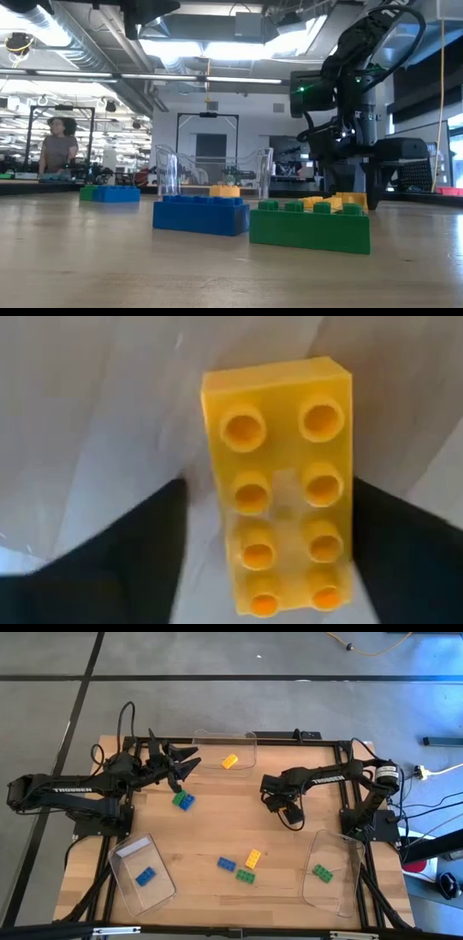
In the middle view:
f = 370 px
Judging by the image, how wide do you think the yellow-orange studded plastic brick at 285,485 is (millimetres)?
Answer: 31 mm.
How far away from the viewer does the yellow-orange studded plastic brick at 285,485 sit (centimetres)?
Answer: 8.4 cm.
